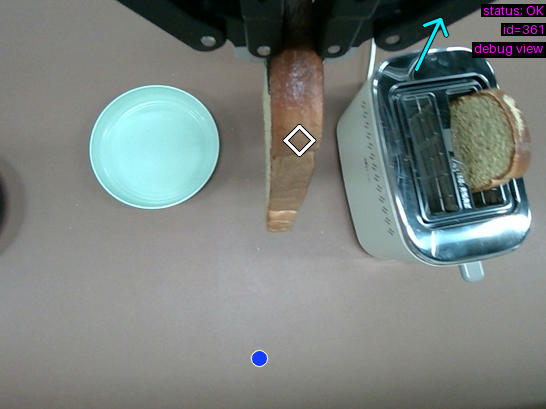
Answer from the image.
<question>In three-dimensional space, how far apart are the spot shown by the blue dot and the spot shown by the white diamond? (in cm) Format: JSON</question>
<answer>{"value_cm": 46.1}</answer>
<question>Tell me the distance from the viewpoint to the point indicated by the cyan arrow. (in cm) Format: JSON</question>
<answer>{"value_cm": 9.9}</answer>
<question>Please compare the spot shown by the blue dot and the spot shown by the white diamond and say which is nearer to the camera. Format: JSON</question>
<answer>{"value": "spot shown by the white diamond"}</answer>
